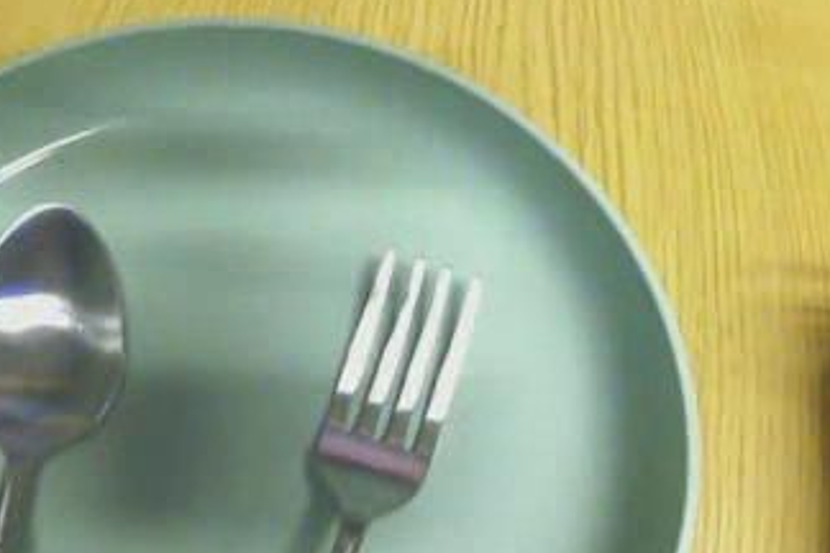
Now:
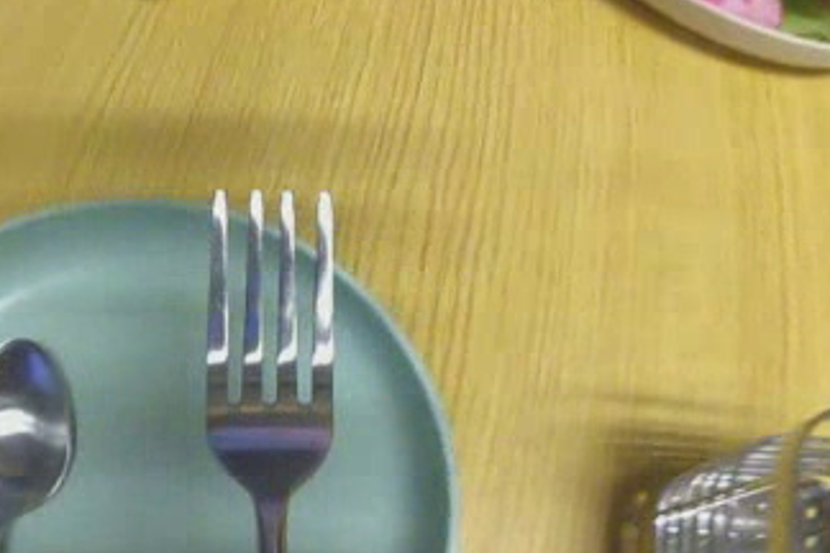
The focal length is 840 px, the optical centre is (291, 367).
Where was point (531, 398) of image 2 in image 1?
[711, 273]
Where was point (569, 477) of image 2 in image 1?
[773, 365]
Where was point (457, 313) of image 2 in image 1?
[607, 171]
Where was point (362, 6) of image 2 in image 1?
out of view
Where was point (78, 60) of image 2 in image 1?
out of view
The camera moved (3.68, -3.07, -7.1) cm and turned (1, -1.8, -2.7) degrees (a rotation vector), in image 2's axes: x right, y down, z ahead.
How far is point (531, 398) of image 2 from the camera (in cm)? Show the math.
Match in image 1: (711, 273)
Lens distortion: too large to triangulate
Depth by eye ≈ 26.1 cm
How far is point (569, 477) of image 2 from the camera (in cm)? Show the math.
Match in image 1: (773, 365)
Lens distortion: too large to triangulate
Depth by eye ≈ 25.1 cm
